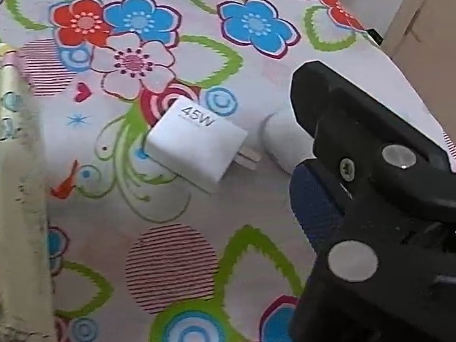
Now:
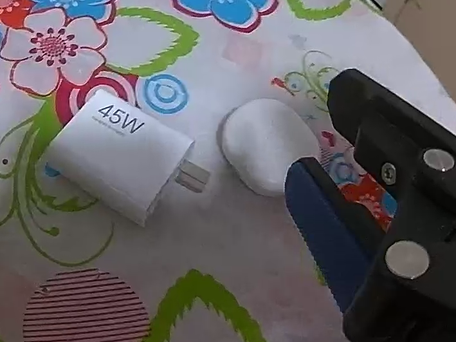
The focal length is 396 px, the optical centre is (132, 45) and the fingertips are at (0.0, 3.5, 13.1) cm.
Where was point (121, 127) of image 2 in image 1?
[199, 122]
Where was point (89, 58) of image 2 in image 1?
[163, 73]
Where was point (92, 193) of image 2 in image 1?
[175, 170]
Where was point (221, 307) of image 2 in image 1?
[267, 251]
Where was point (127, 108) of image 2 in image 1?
[201, 109]
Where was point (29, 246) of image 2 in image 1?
[128, 210]
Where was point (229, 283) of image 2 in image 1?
[272, 235]
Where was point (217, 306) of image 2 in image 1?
[264, 251]
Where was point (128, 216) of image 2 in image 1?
[201, 186]
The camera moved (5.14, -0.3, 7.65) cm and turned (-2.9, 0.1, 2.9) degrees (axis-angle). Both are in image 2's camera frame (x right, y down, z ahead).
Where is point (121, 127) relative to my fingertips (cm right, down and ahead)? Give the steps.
Match in image 1: (199, 122)
Lens distortion: small
Corrected for the turn = (199, 122) rotated by (2.9, -0.1, -2.9) degrees = (201, 98)
Shift in x = 201 - 121 = 80 px
Pixels from centre = 201 - 132 = 69 px
Depth = (focal length * move right - pixels from centre * move ahead) / shift = (396 * 5.14 - 69 * 7.65) / 80 = (2035.44 - 527.85) / 80 = 1507.59 / 80 = 18.8 cm
Right of the camera = (x - centre x) * depth / focal length = (121 - 132) * 18.8 / 396 = -0.5 cm
Down from the camera = (y - centre y) * depth / focal length = (127 - 45) * 18.8 / 396 = 3.9 cm
From the fingertips = (right, down, depth) - fingertips = (-0.5, 3.9, 18.8) - (0.0, 3.5, 13.1) = (-0.5, 0.4, 5.7) cm
If I closed now, would that point be between the fingertips? no
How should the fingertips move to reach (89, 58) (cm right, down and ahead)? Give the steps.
Match in image 1: (163, 73)
Lens distortion: small
Corrected for the turn = (163, 73) rotated by (2.9, -0.1, -2.9) degrees = (163, 51)
Shift in x = 163 - 89 = 74 px
Pixels from centre = 163 - 132 = 31 px
Depth = (focal length * move right - pixels from centre * move ahead) / shift = (396 * 5.14 - 31 * 7.65) / 74 = (2035.44 - 237.15) / 74 = 1798.29 / 74 = 24.3 cm
Right of the camera = (x - centre x) * depth / focal length = (89 - 132) * 24.3 / 396 = -2.6 cm
Down from the camera = (y - centre y) * depth / focal length = (58 - 45) * 24.3 / 396 = 0.8 cm
From the fingertips = (right, down, depth) - fingertips = (-2.6, 0.8, 24.3) - (0.0, 3.5, 13.1) = (-2.6, -2.7, 11.2) cm
If I closed now, would that point be between the fingertips? no
